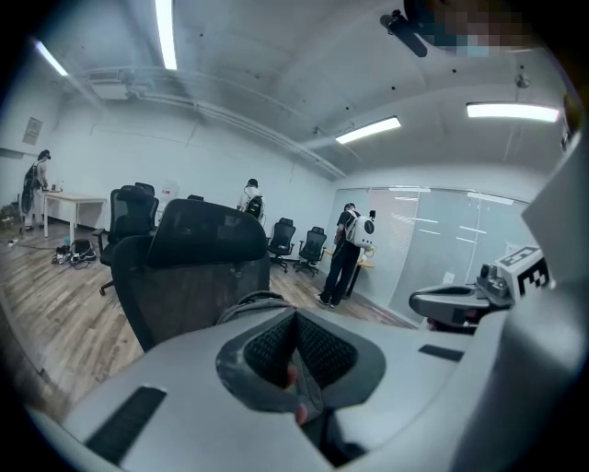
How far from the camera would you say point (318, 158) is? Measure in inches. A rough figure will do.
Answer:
118 in.
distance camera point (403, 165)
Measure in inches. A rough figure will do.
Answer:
90 in.
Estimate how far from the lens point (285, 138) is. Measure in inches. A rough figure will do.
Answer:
99 in.
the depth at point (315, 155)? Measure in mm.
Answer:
2940 mm.
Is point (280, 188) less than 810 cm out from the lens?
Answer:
Yes.
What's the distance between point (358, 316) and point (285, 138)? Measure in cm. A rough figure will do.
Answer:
355 cm.
